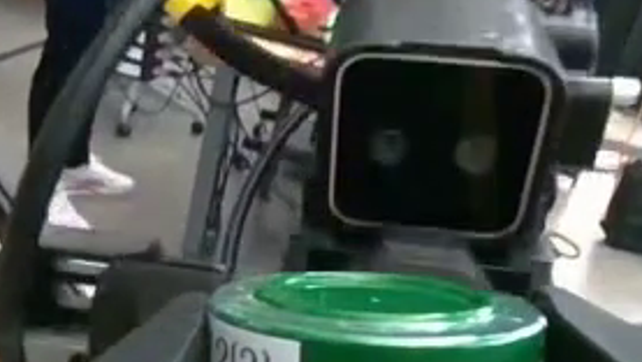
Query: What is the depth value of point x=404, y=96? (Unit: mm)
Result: Around 168 mm.
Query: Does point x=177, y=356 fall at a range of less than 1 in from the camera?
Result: No.
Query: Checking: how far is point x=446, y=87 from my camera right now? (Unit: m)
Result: Around 0.167 m.
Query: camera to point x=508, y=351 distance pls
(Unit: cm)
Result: Around 8.7 cm.
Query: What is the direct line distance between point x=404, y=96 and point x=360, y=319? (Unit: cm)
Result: Around 8.8 cm.
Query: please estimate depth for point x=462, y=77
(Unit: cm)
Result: Around 16.5 cm.
